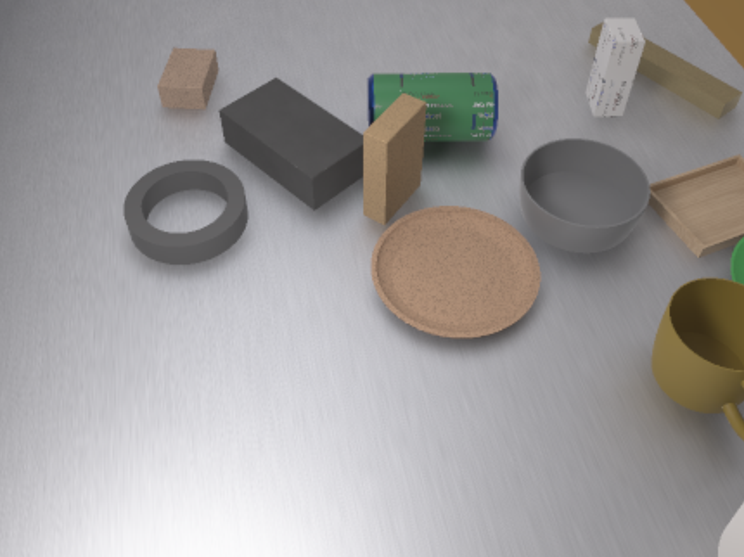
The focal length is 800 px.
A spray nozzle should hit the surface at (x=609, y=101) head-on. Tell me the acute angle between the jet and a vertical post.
~90°
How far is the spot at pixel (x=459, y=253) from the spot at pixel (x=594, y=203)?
~142 mm
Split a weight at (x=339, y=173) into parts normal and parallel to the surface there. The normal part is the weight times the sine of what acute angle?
~0°
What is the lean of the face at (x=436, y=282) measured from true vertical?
~90°
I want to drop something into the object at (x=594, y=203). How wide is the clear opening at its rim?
~107 mm
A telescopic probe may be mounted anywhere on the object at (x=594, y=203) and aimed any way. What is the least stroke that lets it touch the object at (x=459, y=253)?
~15 mm
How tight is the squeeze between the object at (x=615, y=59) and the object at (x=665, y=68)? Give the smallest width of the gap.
~49 mm
